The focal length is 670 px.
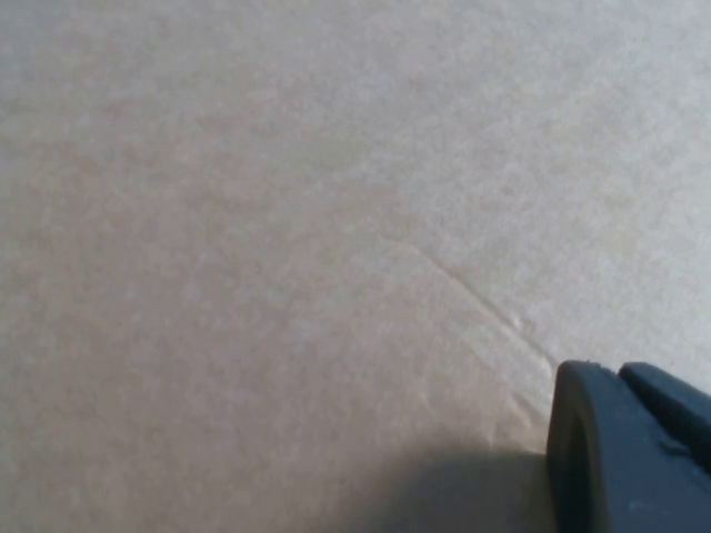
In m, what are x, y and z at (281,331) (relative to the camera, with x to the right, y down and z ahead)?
(-0.014, 0.012, 0.144)

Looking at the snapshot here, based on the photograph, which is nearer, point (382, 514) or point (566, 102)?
point (382, 514)

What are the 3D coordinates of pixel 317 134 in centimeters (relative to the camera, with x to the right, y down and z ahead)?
(-0.8, -3.7, 17.8)

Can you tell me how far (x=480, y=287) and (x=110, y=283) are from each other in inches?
3.27

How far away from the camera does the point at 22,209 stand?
0.493ft

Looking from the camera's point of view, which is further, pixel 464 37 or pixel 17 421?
pixel 464 37

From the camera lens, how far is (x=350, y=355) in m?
0.143

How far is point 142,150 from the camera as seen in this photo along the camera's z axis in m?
0.165

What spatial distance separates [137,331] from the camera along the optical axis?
0.454 feet

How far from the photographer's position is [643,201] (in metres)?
0.185

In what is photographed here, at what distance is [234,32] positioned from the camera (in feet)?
0.640

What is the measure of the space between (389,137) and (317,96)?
0.93 inches

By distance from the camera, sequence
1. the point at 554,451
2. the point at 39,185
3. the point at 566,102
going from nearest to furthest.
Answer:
the point at 554,451
the point at 39,185
the point at 566,102

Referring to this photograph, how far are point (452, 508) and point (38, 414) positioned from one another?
79 mm

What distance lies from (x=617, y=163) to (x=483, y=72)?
48 millimetres

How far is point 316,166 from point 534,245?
0.059 metres

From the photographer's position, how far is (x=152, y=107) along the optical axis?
0.174 m

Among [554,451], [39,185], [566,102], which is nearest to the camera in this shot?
[554,451]

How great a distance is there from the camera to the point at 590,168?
189 mm

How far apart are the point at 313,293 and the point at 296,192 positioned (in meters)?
0.030

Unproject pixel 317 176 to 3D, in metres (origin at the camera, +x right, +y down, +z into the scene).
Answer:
(-0.008, -0.025, 0.170)

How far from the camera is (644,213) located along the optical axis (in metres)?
0.182

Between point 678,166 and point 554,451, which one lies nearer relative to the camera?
point 554,451
